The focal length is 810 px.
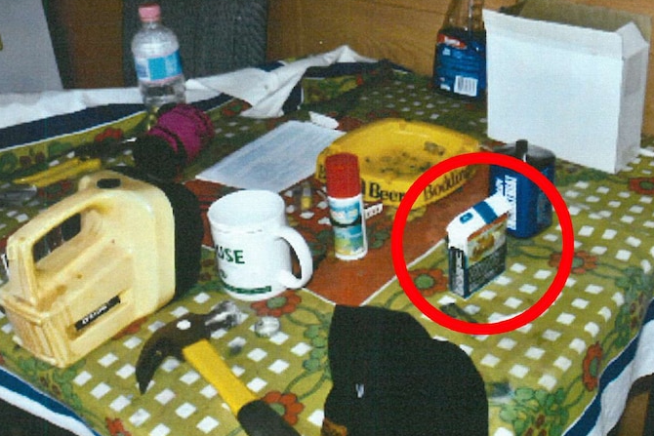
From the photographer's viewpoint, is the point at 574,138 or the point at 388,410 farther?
the point at 574,138

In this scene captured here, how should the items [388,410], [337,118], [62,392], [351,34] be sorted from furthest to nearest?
[351,34]
[337,118]
[62,392]
[388,410]

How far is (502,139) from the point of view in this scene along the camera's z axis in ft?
4.11

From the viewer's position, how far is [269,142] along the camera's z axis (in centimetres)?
132

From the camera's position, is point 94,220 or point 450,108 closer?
point 94,220

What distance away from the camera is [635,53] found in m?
1.08

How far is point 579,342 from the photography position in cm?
82

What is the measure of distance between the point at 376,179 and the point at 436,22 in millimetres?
571

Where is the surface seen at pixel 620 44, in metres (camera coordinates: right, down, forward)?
(0.38, -0.22, 1.04)

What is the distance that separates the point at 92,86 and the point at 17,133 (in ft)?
4.05

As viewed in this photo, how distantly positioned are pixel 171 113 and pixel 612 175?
663mm

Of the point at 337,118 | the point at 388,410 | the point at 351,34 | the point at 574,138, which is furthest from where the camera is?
the point at 351,34

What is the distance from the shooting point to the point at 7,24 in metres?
2.26

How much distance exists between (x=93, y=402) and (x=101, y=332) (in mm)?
89

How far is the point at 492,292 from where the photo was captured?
91cm

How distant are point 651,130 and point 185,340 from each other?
0.88m

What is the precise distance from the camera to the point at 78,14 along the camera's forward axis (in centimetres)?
237

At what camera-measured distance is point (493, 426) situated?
728mm

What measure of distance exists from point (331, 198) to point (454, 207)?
0.70 feet

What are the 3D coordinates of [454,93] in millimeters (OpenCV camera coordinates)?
(223, -218, 1413)

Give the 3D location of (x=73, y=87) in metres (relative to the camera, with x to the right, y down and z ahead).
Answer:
(-0.78, -0.40, 2.53)

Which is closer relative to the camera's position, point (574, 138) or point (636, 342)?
point (636, 342)

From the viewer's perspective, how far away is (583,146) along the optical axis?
115 centimetres
